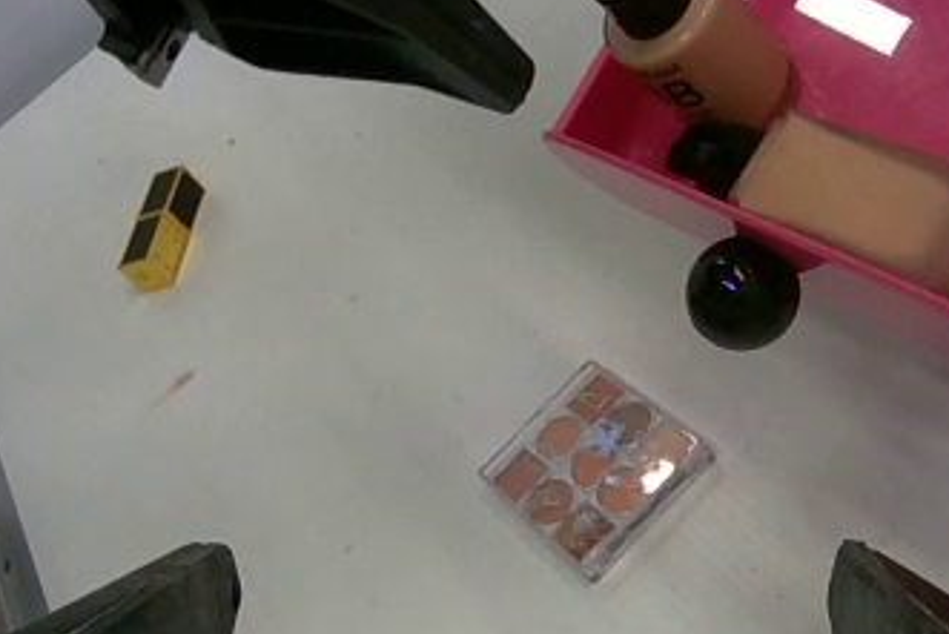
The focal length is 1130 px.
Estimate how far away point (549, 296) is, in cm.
49.6
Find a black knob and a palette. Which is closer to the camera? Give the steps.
Black knob: pixel (741, 285), depth ≈ 29.1 cm
Palette: pixel (600, 457), depth ≈ 42.8 cm
Depths: 29.1 < 42.8
Closer: black knob
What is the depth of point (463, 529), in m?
0.446
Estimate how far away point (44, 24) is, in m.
0.849
